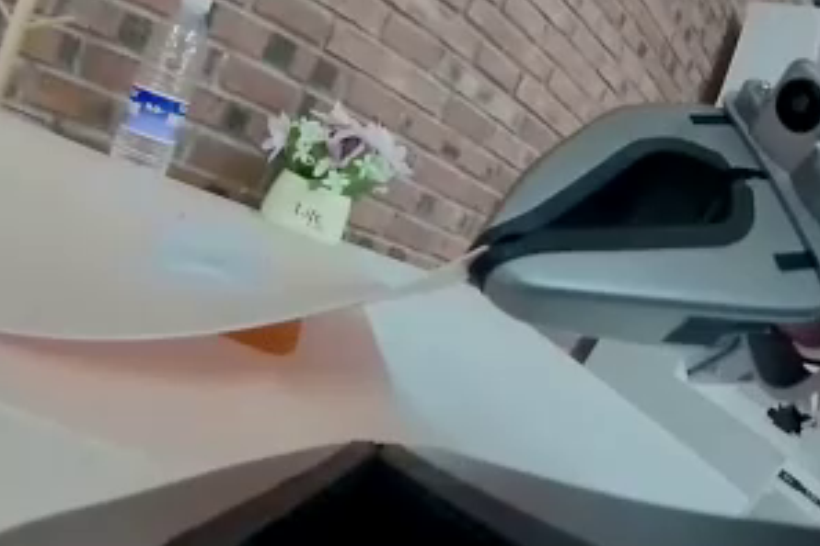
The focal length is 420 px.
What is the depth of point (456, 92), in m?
0.716
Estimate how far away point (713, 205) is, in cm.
12.4
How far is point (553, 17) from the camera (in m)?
0.738
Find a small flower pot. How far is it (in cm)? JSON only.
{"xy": [307, 210], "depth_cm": 56.9}
